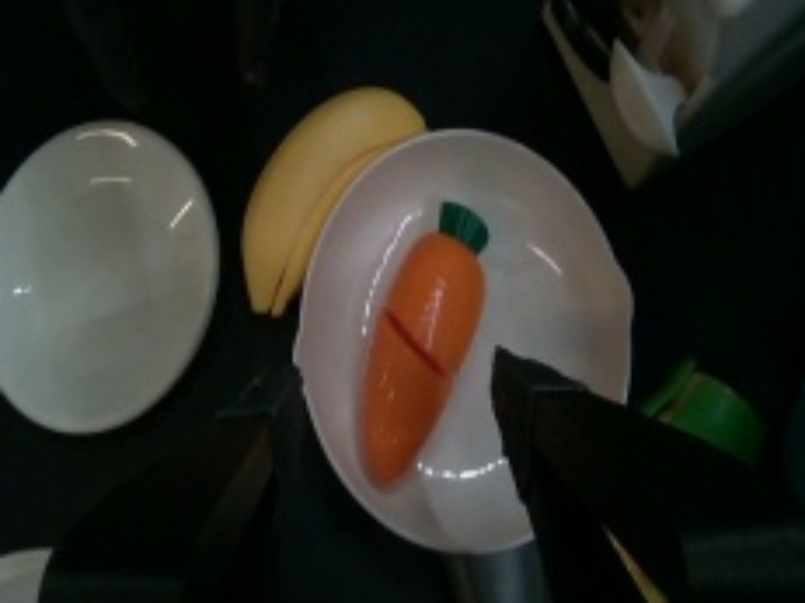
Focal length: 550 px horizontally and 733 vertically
- More than 1 cm wide: is that true of the carrot? Return a boolean.
- True
- Can you tell how far the carrot is from the camera (cm)?
- 19.5 cm
